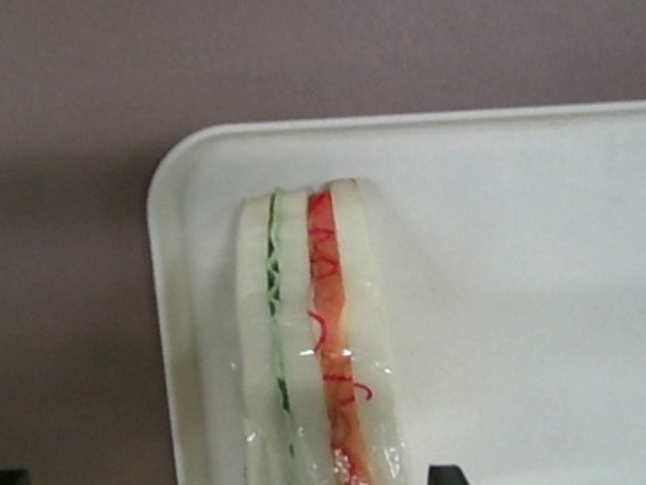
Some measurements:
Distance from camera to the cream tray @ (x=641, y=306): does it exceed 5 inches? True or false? True.
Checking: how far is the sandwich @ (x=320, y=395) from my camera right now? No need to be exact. It's about 9 inches away.
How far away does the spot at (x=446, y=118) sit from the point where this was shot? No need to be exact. It's about 11 inches away.
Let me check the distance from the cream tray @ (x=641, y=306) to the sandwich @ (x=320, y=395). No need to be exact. About 6 inches.
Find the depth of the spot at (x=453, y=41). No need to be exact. I'd say 11 inches.
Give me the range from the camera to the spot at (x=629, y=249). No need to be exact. Maybe 11 inches.
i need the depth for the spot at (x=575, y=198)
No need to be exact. 11 inches, roughly.
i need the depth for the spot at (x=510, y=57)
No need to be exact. The spot at (x=510, y=57) sits about 11 inches away.
